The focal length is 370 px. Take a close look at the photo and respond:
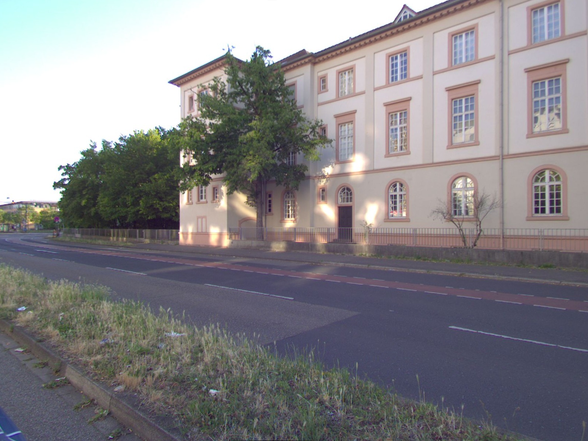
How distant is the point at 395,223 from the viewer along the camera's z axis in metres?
21.7

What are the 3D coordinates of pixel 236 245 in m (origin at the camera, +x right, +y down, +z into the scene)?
(-3.89, 1.62, 24.31)

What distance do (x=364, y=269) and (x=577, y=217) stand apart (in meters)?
9.95

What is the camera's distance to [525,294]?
28.9ft

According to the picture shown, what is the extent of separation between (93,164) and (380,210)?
3074 centimetres

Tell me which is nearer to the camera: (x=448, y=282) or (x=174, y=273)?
(x=448, y=282)

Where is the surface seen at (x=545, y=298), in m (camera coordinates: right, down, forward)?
(5.48, 1.67, 8.33)

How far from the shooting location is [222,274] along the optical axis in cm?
1188

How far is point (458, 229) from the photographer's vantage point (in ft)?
64.2

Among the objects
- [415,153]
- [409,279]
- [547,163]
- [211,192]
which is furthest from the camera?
[211,192]

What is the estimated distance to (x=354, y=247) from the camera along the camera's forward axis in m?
18.6

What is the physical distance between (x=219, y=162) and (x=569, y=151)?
57.7 feet

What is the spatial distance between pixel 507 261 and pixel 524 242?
4.22 m

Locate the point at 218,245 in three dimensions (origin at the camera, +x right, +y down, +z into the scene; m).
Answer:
(-5.32, 1.73, 25.52)

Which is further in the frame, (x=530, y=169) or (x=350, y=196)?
(x=350, y=196)

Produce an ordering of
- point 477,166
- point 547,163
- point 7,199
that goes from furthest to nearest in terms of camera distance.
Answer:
1. point 7,199
2. point 477,166
3. point 547,163

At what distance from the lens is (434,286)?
10009 mm

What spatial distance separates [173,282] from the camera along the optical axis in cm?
988

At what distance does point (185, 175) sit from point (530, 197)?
18709 millimetres

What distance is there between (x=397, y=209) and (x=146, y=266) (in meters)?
18.0

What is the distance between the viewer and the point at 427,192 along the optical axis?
2056cm

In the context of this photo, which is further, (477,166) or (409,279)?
(477,166)

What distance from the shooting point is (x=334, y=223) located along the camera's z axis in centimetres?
2441
